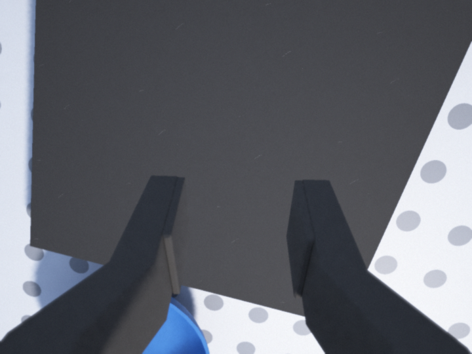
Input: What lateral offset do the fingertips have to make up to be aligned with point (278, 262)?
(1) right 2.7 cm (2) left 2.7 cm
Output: 1
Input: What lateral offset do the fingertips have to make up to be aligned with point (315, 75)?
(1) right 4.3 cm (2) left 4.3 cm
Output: 1
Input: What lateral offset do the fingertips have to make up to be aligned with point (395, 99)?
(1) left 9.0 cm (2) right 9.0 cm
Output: 2
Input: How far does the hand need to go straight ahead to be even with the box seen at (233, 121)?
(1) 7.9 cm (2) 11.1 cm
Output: 2
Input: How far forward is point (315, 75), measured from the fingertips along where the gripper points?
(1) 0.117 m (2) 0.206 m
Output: 1
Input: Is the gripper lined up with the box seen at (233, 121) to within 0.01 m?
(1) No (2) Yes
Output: 1
